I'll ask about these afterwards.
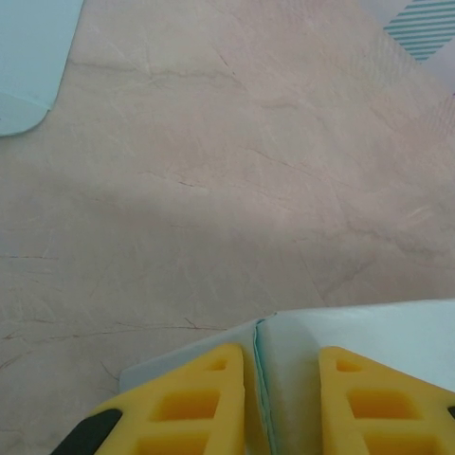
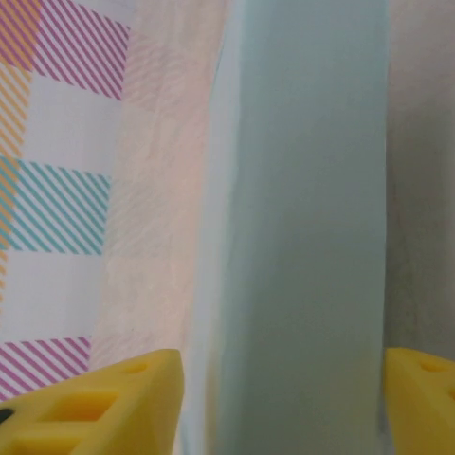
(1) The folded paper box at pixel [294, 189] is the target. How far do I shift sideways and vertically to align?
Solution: right by 0.1 in / up by 1.7 in
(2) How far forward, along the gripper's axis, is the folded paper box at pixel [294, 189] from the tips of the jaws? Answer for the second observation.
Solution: 0.6 in
